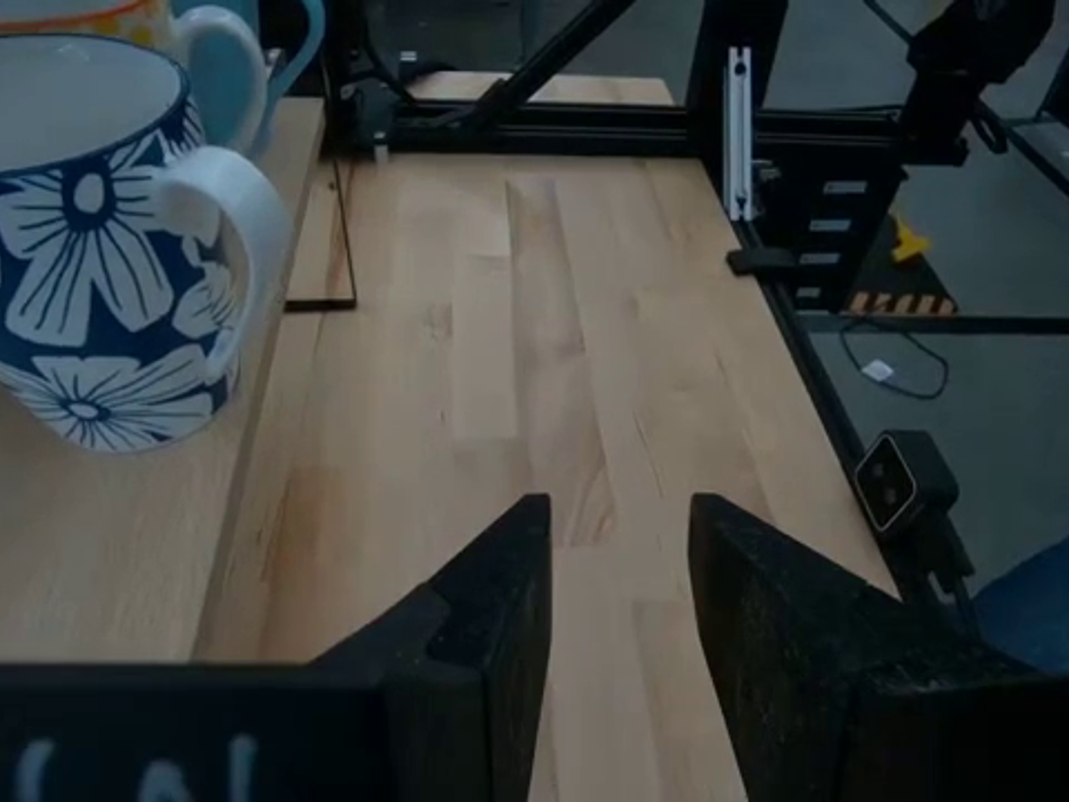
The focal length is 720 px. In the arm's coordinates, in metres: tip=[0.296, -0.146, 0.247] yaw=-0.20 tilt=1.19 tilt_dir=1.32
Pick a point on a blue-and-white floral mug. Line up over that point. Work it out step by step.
Blue-and-white floral mug: at (72, 246)
Going straight down, the gripper lands: below the picture
Offset right in the picture ~ -0.131 m
Offset up in the picture ~ 0.089 m
Picture right, in the arm's axes = (cos(yaw), sin(yaw)) = (cos(-0.20), sin(-0.20)) = (0.980, -0.199)
Picture up, in the arm's axes = (-sin(yaw), cos(yaw)) = (0.199, 0.980)
Move = offset right * picture right + offset up * picture up = -0.131 * (0.980, -0.199) + 0.089 * (0.199, 0.980) = (-0.111, 0.113) m
Goal = tip + move = (0.296, -0.146) + (-0.111, 0.113) = (0.185, -0.033) m
Length of the move = sqrt((-0.111)**2 + 0.113**2) = 0.158 m
Lined up to begin with (within 0.02 m)? 0.158 >= 0.02, so no
